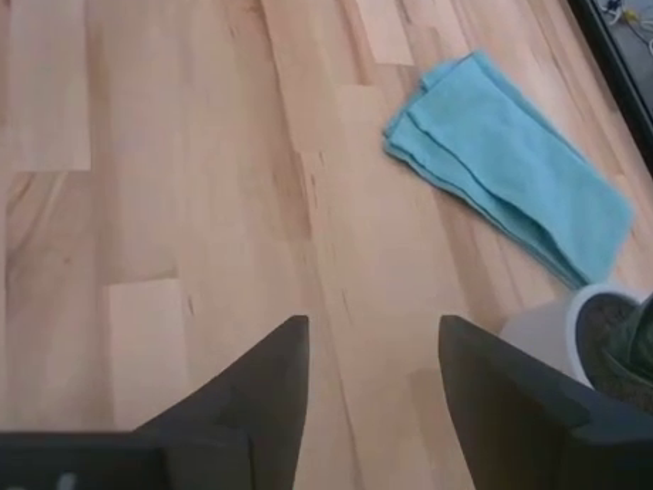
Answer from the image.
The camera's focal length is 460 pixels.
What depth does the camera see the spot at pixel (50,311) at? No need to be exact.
26 centimeters
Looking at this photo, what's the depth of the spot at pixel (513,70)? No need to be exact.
47 centimeters
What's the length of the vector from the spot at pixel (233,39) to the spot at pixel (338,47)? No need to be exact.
9 centimeters
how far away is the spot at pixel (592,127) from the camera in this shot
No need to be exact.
48 centimeters
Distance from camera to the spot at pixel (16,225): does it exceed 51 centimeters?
no
